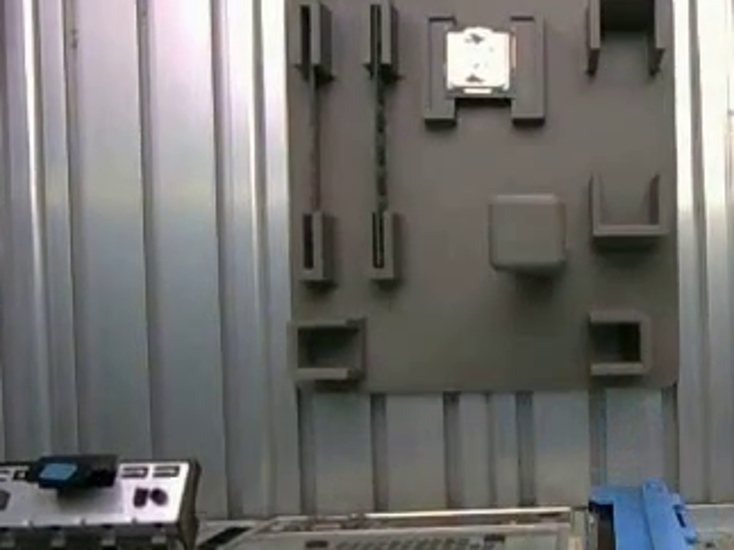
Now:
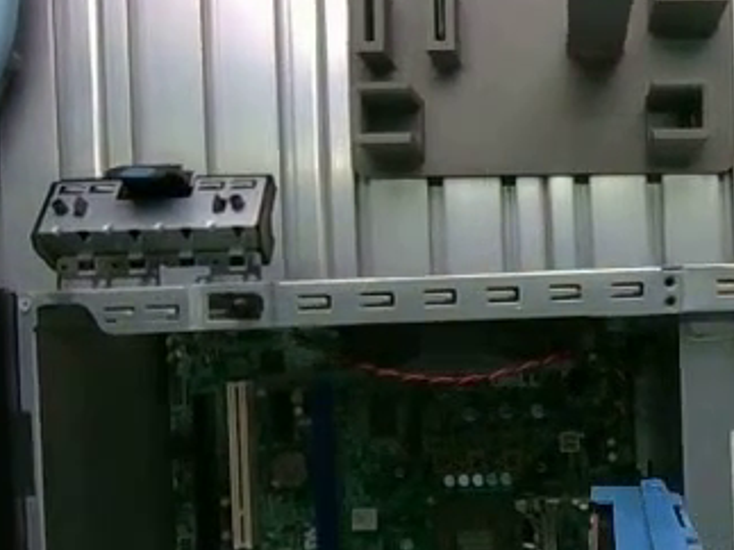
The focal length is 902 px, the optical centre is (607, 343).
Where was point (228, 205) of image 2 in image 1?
[149, 499]
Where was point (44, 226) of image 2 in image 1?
out of view
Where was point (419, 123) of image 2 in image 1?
[359, 345]
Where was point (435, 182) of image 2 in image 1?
[377, 398]
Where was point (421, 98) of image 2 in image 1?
[361, 321]
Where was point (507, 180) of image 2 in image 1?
[450, 395]
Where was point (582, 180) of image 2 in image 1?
[525, 394]
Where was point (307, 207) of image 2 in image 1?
[250, 420]
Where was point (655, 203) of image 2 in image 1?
[598, 415]
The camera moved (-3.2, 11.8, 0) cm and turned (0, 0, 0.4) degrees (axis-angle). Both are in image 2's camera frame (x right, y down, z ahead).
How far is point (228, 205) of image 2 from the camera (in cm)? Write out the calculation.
Same point in image 1: (149, 499)
Lens distortion: small
Corrected for the turn = (149, 499) rotated by (0, 0, -0.4) degrees = (150, 502)
Parallax in y = 502 - 205 = 297 px
Pixels from centre = 502 - 343 = 159 px
Depth = (focal length * move down - pixels from centre * move ahead) / parallax = (902 * 11.8 - 159 * 0) / 297 = (10643.6 - 0) / 297 = 10643.6 / 297 = 35.8 cm
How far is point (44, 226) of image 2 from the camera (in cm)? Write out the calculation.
Same point in image 1: out of view, so can't triangulate
Depth: about 35.1 cm
